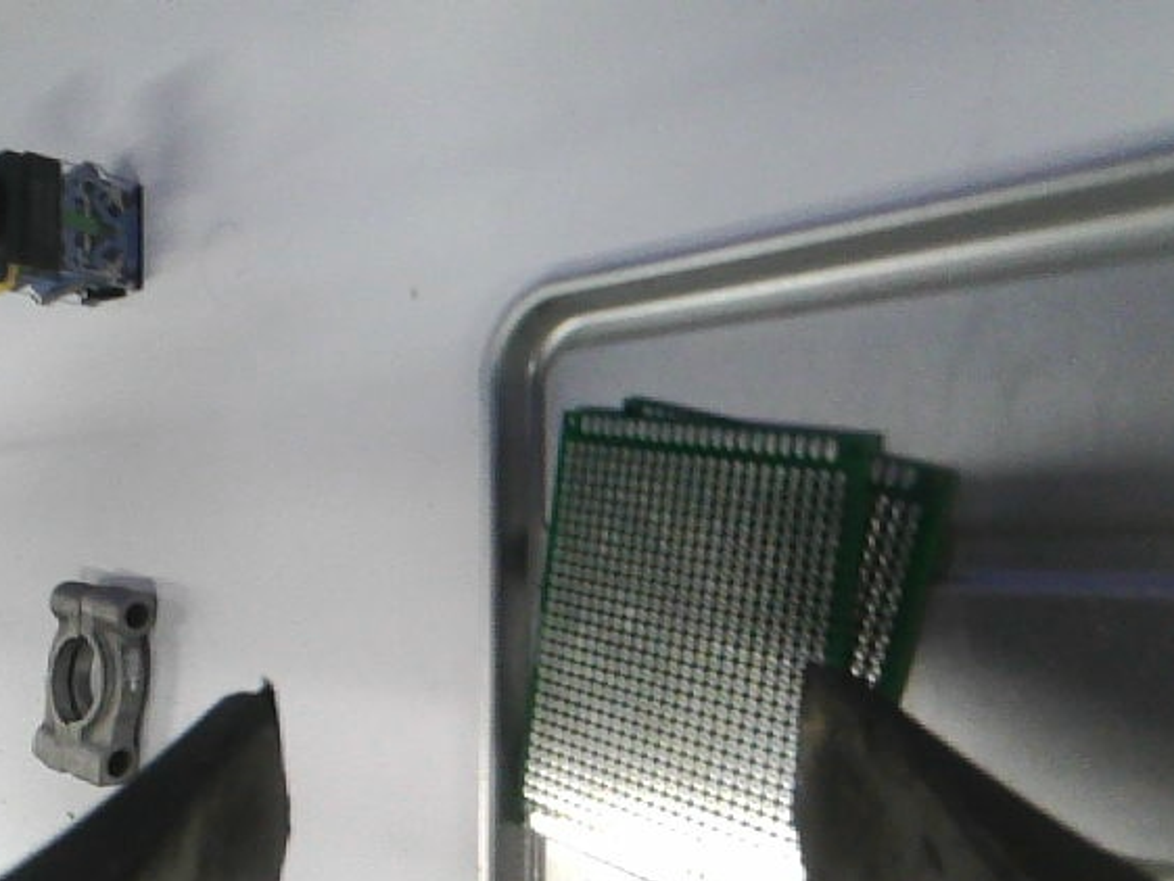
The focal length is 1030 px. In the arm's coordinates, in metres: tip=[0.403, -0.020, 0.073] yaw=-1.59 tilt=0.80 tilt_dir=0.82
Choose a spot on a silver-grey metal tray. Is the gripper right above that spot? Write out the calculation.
Silver-grey metal tray: pixel (1005, 328)
Where the gripper would land: (783, 715)
Gap right in the image ≈ 0.038 m
Gap up in the image ≈ 0.057 m
Image right, in the arm's axes = (cos(yaw), sin(yaw)) = (cos(-1.59), sin(-1.59)) = (-0.019, -1.000)
Image up, in the arm's axes = (-sin(yaw), cos(yaw)) = (1.000, -0.019)
Move = gap right * image right + gap up * image up = 0.038 * (-0.019, -1.000) + 0.057 * (1.000, -0.019) = (0.056, -0.039) m
Goal = tip + move = (0.403, -0.020) + (0.056, -0.039) = (0.459, -0.059) m
Distance to move = sqrt(0.056^2 + (-0.039)^2) = 0.068 m
Lined up (within 0.02 m)? 0.068 >= 0.02, so no
